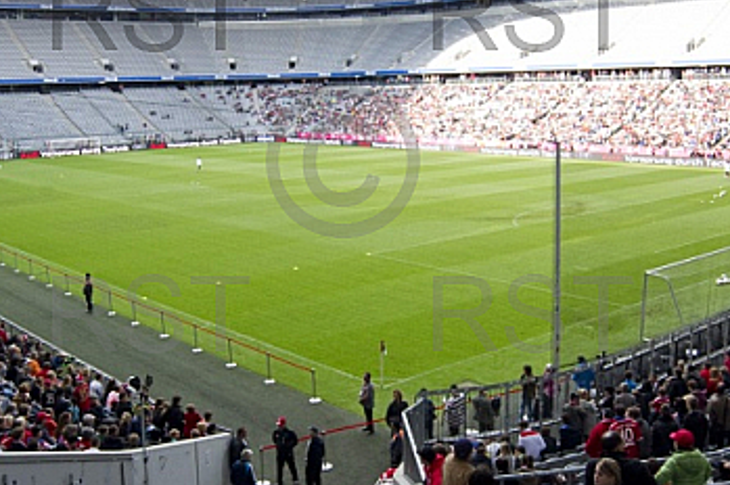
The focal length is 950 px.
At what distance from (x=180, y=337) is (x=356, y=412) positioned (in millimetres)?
5905

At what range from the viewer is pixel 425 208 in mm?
36461

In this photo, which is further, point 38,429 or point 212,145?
point 212,145

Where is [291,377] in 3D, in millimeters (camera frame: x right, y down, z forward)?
(-1422, 2572, 18569)

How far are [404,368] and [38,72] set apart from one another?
6133cm

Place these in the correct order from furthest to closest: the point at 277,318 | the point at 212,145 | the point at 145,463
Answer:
the point at 212,145
the point at 277,318
the point at 145,463

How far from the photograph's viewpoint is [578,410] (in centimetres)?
1213

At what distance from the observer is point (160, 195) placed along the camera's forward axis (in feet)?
134

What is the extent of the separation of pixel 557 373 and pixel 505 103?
51852mm

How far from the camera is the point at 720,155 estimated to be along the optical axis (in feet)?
156

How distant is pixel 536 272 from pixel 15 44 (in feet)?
197

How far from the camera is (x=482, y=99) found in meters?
67.5

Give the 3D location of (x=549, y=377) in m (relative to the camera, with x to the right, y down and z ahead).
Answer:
(2.73, 1.98, 14.40)

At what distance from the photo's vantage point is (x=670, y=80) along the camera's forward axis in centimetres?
6044

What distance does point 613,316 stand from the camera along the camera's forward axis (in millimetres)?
21743

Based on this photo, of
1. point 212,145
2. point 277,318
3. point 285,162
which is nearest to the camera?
point 277,318

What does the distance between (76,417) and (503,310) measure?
36.7 ft

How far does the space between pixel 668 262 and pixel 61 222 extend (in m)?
21.2

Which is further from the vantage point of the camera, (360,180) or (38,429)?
(360,180)

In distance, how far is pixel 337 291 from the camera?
80.7 feet

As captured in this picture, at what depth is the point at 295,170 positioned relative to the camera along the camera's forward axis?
49277 mm

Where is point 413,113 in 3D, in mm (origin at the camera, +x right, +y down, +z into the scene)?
(3553, -9600, 69674)

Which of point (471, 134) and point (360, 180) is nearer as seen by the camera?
point (360, 180)
